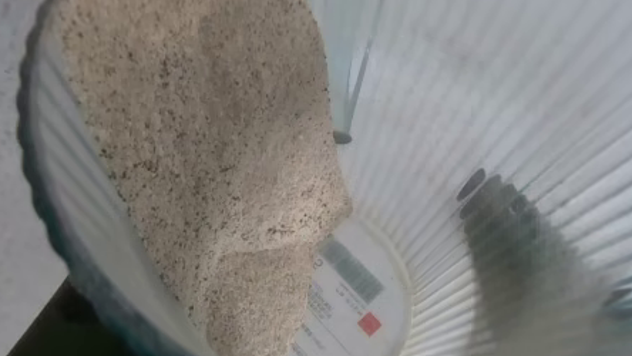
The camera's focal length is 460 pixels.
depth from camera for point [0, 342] The depth is 378 millimeters.
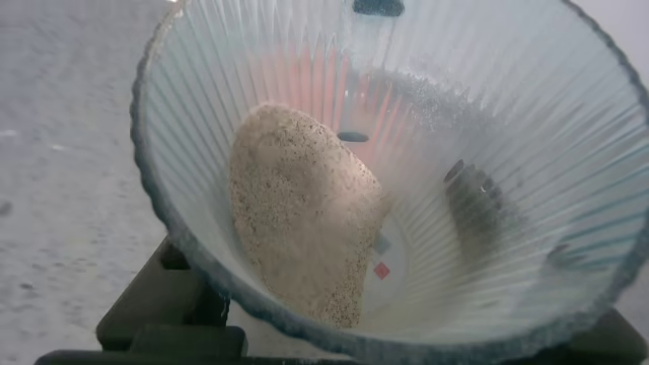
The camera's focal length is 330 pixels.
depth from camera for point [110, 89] The depth is 290 millimeters.
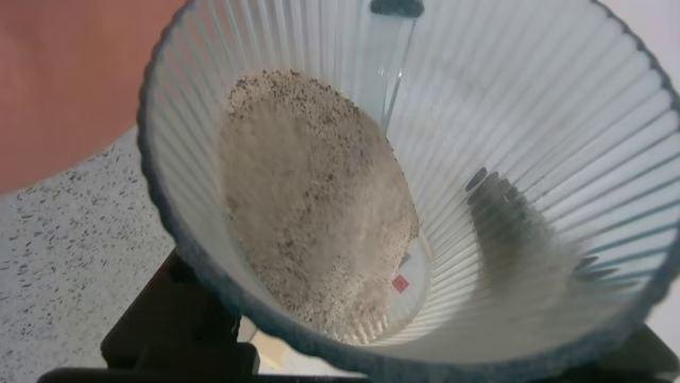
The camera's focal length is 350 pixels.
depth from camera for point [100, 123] The depth is 98 millimeters.
